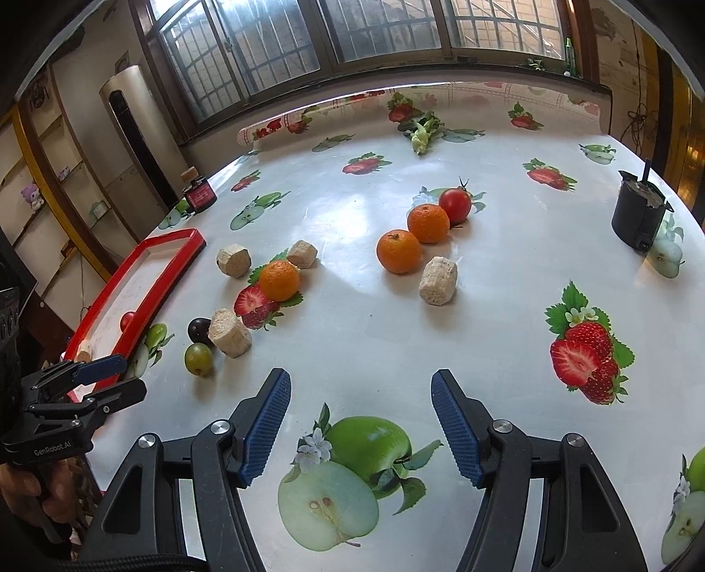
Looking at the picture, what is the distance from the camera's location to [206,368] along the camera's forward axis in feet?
0.61

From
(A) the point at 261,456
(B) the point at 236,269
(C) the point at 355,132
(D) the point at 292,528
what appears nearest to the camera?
(A) the point at 261,456

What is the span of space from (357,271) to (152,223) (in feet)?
7.73

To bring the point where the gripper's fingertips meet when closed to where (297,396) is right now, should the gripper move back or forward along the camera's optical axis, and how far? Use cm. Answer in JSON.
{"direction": "forward", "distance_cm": 3.9}

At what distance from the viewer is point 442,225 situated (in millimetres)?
210

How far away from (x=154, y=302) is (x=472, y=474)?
0.35 metres

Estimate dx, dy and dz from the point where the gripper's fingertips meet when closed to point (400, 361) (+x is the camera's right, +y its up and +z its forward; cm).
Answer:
(2.5, 0.0, 3.8)

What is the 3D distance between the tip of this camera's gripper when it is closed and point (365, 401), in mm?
35

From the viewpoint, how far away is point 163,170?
4.582ft

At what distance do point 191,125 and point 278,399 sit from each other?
2.43 metres

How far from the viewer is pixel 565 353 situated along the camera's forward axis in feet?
0.45

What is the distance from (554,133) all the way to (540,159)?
17.6 cm

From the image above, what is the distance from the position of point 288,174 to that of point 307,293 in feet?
1.01

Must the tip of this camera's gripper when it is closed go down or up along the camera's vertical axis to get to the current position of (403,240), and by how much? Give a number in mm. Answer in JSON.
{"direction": "up", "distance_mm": 84}

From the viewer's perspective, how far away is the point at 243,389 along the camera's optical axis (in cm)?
18.0

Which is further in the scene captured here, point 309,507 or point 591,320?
point 591,320

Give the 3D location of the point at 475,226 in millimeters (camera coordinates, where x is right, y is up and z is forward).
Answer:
(107, 71, 229)

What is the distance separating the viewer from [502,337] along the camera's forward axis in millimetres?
158

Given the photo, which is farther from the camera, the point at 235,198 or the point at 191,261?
the point at 235,198

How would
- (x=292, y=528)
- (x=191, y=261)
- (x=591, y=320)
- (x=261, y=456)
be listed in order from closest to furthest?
(x=261, y=456) → (x=292, y=528) → (x=591, y=320) → (x=191, y=261)

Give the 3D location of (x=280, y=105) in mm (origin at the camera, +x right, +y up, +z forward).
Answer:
(-462, 1147, 1219)

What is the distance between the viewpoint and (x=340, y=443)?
14.2cm

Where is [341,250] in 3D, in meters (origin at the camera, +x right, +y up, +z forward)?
(-0.017, 0.049, 0.251)

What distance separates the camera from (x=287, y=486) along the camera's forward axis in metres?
0.13

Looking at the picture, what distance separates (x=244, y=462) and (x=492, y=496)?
0.07 meters

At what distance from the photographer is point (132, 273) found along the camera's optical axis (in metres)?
0.37

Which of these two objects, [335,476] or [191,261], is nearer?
[335,476]
